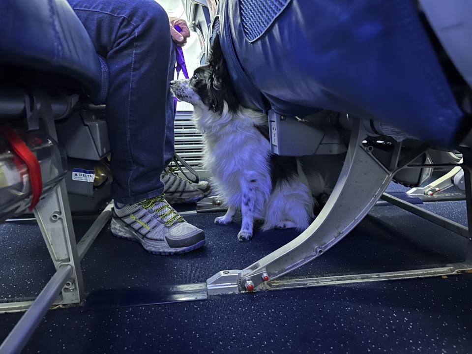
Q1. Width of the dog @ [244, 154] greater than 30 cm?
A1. No

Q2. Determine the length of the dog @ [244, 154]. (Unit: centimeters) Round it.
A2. 57 cm

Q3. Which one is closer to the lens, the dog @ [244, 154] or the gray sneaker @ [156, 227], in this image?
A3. The gray sneaker

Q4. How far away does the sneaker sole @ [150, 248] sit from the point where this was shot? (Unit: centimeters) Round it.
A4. 89 cm

